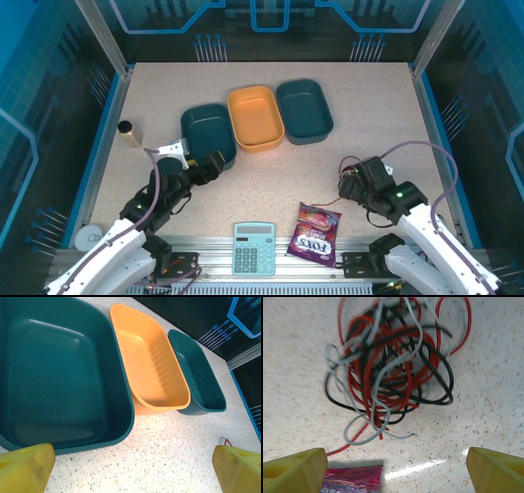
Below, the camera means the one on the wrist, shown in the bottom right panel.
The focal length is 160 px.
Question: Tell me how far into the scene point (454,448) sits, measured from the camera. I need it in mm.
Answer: 168 mm.

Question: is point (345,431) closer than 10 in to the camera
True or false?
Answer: True.

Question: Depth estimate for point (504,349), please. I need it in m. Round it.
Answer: Maybe 0.16 m.

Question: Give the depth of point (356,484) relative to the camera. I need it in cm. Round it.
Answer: I'd estimate 16 cm.

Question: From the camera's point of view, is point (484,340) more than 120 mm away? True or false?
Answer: True.

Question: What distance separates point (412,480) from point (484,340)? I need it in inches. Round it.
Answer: Straight line: 7 in.

